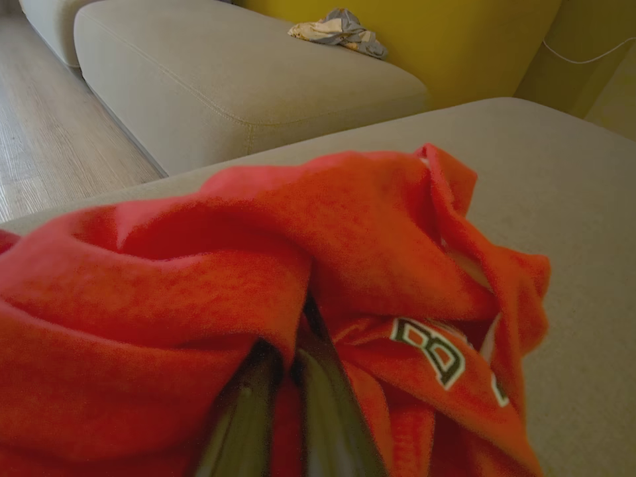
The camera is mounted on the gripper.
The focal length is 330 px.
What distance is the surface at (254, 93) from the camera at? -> About 536 mm.
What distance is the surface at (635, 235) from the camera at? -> About 365 mm.
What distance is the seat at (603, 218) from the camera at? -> About 379 mm.
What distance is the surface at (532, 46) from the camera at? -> About 775 mm.
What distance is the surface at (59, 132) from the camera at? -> About 991 mm.
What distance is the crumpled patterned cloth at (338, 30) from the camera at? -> About 753 mm.
